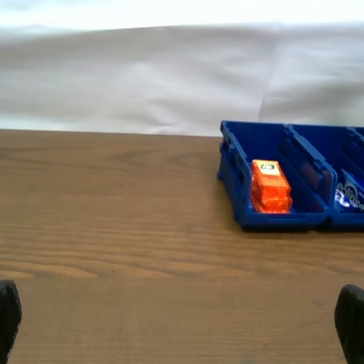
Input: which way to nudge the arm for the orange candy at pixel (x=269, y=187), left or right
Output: Right
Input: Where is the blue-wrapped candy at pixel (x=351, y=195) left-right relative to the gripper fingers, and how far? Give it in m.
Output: Right by 0.214 m
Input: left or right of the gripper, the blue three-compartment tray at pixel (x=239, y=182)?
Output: Right
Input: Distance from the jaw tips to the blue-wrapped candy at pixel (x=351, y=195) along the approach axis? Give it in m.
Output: 0.315 m
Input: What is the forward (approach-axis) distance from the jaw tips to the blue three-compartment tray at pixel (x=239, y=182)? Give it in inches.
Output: 11.3 in
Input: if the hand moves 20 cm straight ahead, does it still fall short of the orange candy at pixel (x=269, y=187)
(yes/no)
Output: Yes
